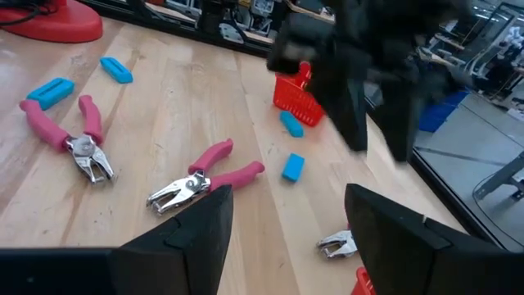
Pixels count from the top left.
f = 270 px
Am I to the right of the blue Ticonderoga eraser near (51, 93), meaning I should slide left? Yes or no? Yes
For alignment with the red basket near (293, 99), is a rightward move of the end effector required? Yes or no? Yes
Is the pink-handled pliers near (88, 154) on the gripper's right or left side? Left, no doubt.
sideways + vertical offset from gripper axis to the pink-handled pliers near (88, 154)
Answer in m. Shift 0.177m left and 0.037m down.
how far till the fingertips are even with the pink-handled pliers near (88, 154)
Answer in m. I'd say 0.136m.
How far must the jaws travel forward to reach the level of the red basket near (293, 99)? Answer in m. Looks like 0.358m.
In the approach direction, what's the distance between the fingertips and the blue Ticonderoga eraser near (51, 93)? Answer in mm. Around 209mm forward.
